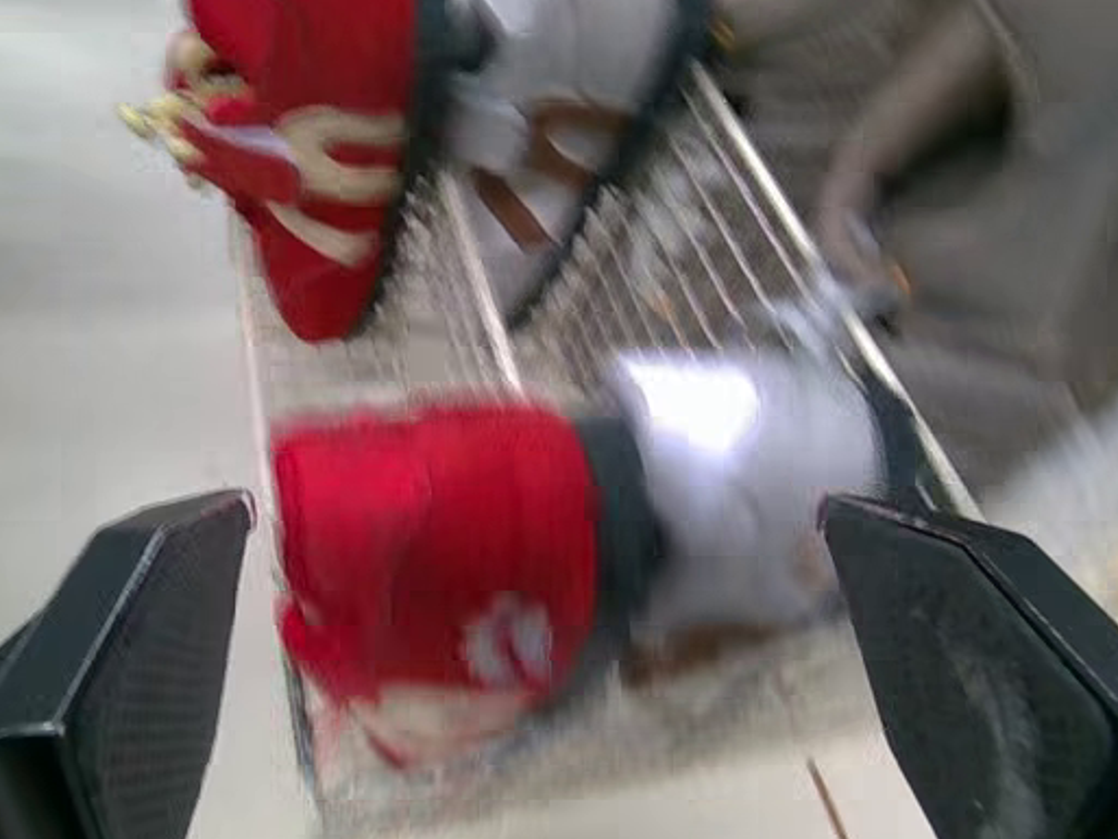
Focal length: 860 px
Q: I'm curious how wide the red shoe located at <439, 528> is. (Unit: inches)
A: 2.3
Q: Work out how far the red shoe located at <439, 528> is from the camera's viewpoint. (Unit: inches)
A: 6.0
